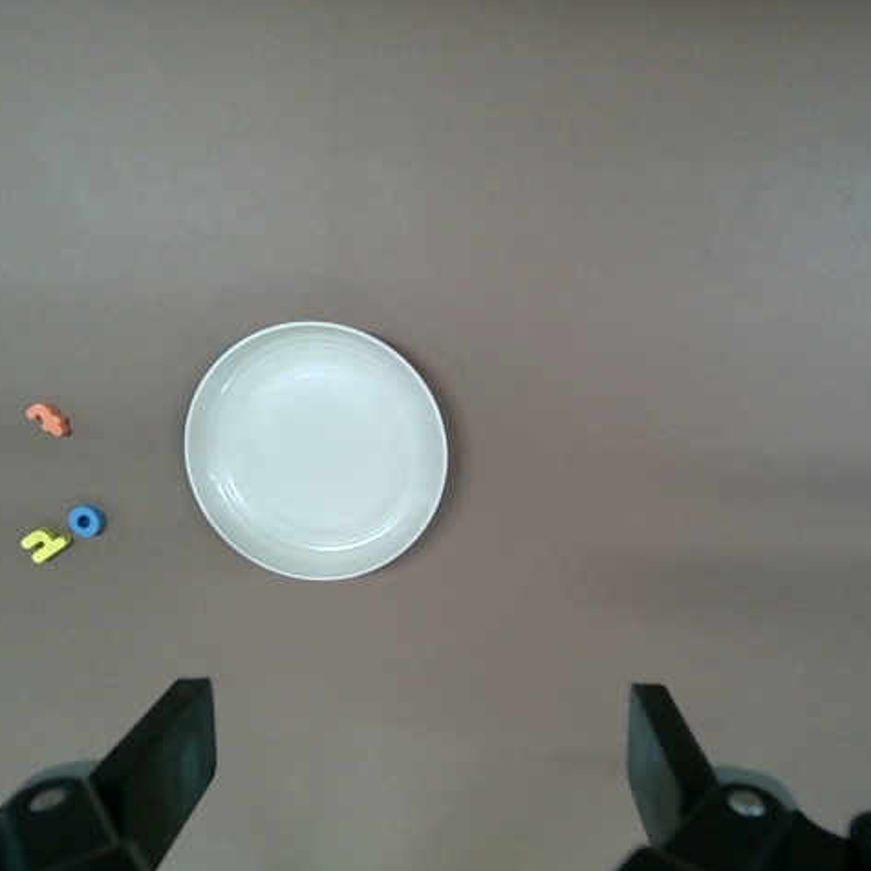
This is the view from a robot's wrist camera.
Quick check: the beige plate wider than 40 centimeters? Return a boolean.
false
